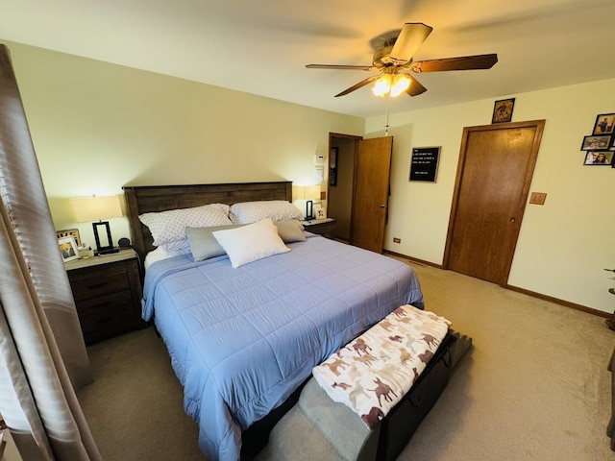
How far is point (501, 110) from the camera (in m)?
2.852
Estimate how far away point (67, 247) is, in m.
1.977
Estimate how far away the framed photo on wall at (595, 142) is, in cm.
236.1
